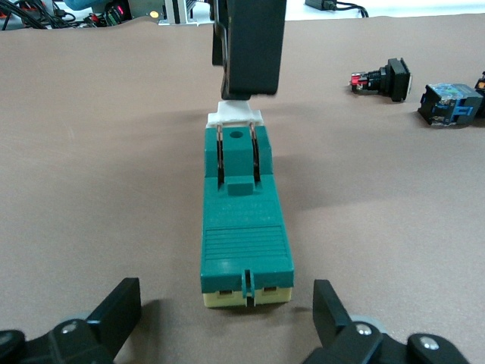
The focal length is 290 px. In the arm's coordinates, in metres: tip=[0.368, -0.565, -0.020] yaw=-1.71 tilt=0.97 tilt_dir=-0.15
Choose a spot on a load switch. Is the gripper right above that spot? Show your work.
Load switch: pixel (244, 227)
Going straight down, the gripper lands at: (226, 296)
Offset right in the image ≈ 0.010 m
Offset up in the image ≈ 0.014 m
Image right, in the arm's axes = (cos(yaw), sin(yaw)) = (cos(-1.71), sin(-1.71)) = (-0.139, -0.990)
Image up, in the arm's axes = (-sin(yaw), cos(yaw)) = (0.990, -0.139)
Move = offset right × image right + offset up × image up = 0.010 × (-0.139, -0.990) + 0.014 × (0.990, -0.139) = (0.012, -0.012) m
Goal = tip + move = (0.368, -0.565) + (0.012, -0.012) = (0.380, -0.577) m
Length of the move = √(0.012² + (-0.012)²) = 0.017 m
Lined up (within 0.02 m)? 0.017 < 0.02, so yes
